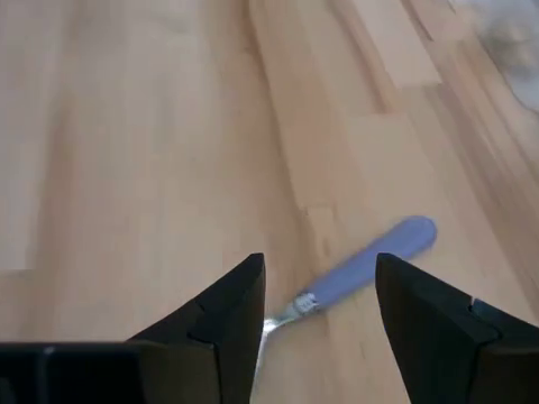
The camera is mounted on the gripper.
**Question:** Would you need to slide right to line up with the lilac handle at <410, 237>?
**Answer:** Yes.

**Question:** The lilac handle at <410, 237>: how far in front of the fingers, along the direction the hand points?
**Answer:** That'd be 3 inches.

